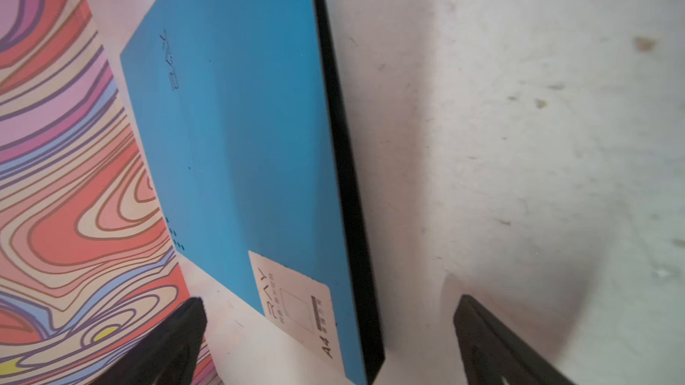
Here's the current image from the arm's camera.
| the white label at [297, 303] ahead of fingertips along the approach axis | 1.8 in |
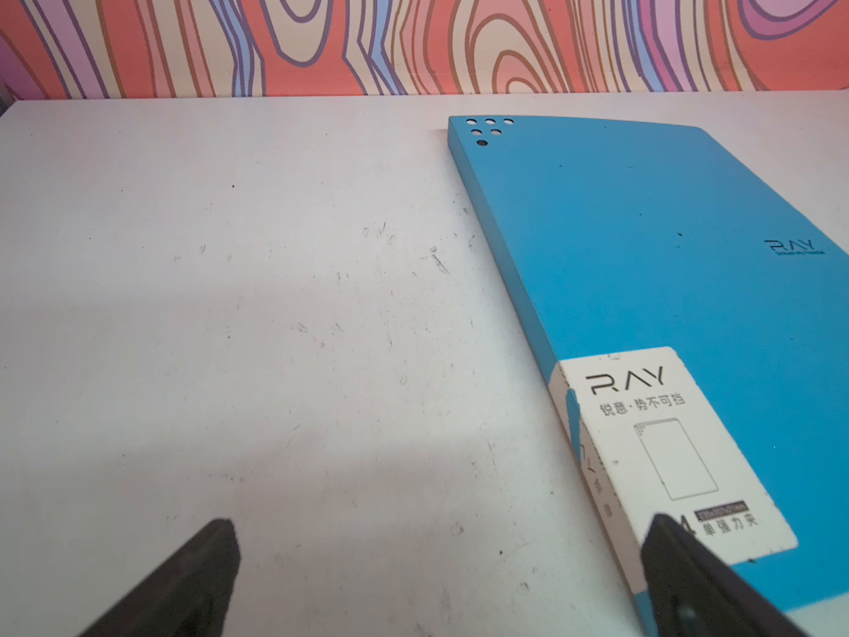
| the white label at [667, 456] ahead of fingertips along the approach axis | 2.1 in |
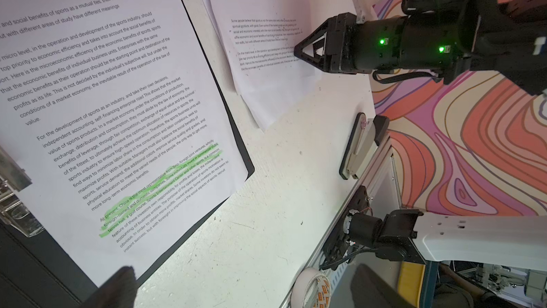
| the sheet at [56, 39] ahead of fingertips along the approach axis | 5.8 in |
